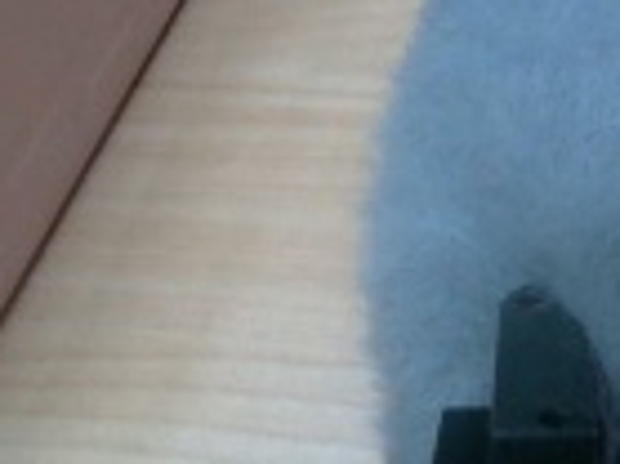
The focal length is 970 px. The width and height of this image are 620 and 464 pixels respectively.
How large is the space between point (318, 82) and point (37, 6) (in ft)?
0.25

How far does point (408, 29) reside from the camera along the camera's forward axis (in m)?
0.29

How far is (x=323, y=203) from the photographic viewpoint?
0.26 metres

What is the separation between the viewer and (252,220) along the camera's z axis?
266 mm

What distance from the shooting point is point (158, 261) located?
27.2 centimetres

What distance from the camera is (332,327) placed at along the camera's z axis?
0.23 metres

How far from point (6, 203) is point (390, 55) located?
110 mm

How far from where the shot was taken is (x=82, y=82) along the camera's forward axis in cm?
30.3

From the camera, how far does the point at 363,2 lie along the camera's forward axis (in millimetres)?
308

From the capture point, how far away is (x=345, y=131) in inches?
10.78

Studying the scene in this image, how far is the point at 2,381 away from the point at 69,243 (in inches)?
1.72

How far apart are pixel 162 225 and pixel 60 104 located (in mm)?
46

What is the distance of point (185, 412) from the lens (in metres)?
0.23

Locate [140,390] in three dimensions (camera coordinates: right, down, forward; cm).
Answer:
(-3.9, 3.8, 24.5)

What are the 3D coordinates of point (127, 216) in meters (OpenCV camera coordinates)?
(-0.048, -0.004, 0.288)

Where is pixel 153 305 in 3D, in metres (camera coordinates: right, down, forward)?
(-0.038, 0.019, 0.261)
